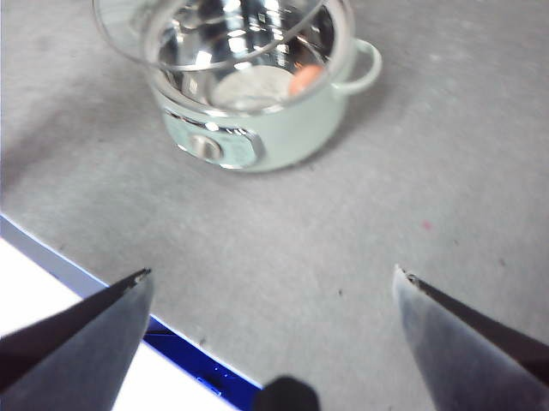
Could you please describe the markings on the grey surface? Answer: The grey surface is dotted with small dark specks and has a little red spot.
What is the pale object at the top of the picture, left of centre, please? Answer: Pot
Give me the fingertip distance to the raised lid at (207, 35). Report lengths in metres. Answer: 0.445m
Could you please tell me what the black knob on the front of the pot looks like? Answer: The knob is silvery, not black.
